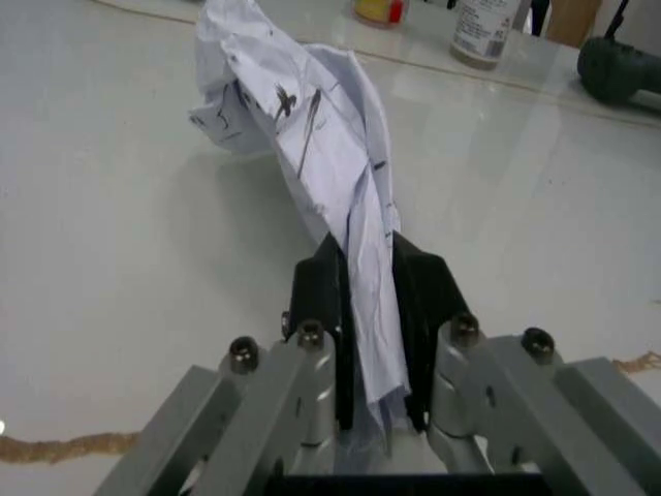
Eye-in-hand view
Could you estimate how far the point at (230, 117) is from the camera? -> 0.140 metres.
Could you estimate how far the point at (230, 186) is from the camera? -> 0.171 metres.
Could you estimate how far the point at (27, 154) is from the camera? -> 0.159 metres.
